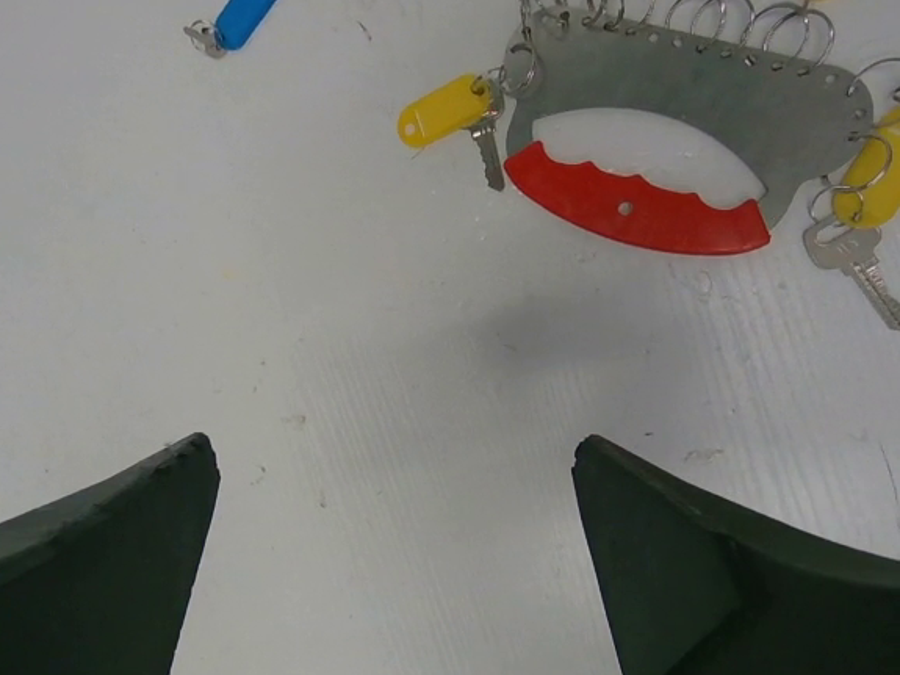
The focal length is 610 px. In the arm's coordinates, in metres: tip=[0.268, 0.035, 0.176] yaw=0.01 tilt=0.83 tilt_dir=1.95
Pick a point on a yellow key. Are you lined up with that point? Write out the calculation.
Yellow key: at (459, 102)
Where the gripper would land if lowered straight down: (519, 374)
Error right in the image ≈ -0.031 m
Error up in the image ≈ 0.130 m
Image right, in the arm's axes = (cos(yaw), sin(yaw)) = (cos(0.01), sin(0.01)) = (1.000, 0.010)
Image up, in the arm's axes = (-sin(yaw), cos(yaw)) = (-0.010, 1.000)
Move = error right × image right + error up × image up = -0.031 × (1.000, 0.010) + 0.130 × (-0.010, 1.000) = (-0.032, 0.130) m
Target = tip + move = (0.268, 0.035) + (-0.032, 0.130) = (0.236, 0.165) m
Distance to move = √((-0.032)² + 0.130²) = 0.134 m
Lined up (within 0.02 m)? 0.134 ≥ 0.02, so no
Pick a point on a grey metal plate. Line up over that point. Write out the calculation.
Grey metal plate: at (786, 122)
Where the gripper would land if lowered straight down: (519, 374)
Error right in the image ≈ 0.106 m
Error up in the image ≈ 0.108 m
Image right, in the arm's axes = (cos(yaw), sin(yaw)) = (cos(0.01), sin(0.01)) = (1.000, 0.010)
Image up, in the arm's axes = (-sin(yaw), cos(yaw)) = (-0.010, 1.000)
Move = error right × image right + error up × image up = 0.106 × (1.000, 0.010) + 0.108 × (-0.010, 1.000) = (0.105, 0.109) m
Target = tip + move = (0.268, 0.035) + (0.105, 0.109) = (0.373, 0.144) m
Distance to move = √(0.105² + 0.109²) = 0.151 m
Already lined up (within 0.02 m)? 0.151 ≥ 0.02, so no
